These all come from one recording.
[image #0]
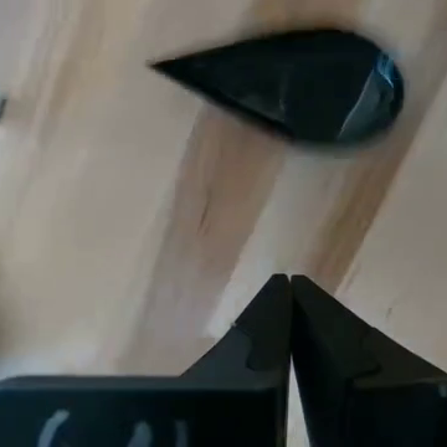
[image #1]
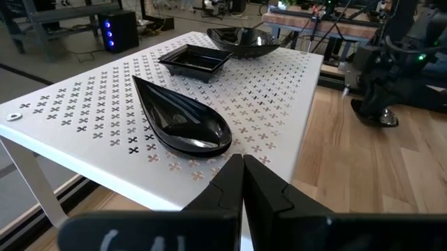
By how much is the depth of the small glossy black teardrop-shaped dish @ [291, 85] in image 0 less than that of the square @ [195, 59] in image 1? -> 4.3 inches
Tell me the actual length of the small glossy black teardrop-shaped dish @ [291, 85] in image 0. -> Approx. 3.4 inches
